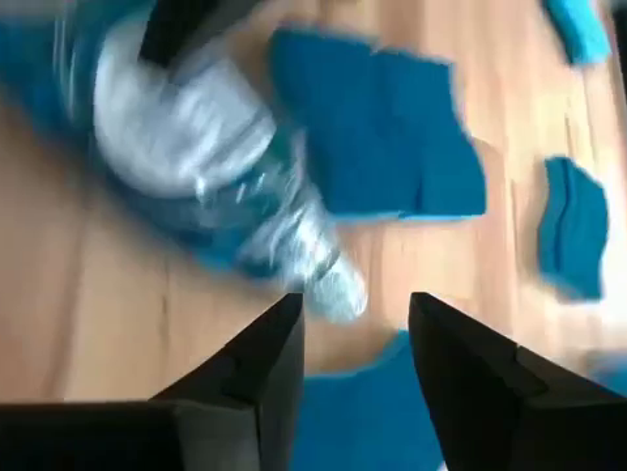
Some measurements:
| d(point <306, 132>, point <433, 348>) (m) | 0.135 |
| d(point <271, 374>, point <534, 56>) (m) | 0.424 |
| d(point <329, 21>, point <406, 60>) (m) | 0.052 |
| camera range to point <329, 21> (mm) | 246 |
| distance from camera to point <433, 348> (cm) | 8.7 |
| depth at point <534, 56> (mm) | 382 |
